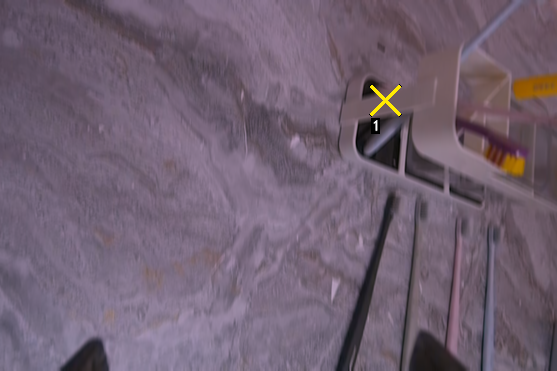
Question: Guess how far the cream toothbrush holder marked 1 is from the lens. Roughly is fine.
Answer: 12 inches

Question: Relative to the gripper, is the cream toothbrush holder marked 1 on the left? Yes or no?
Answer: no

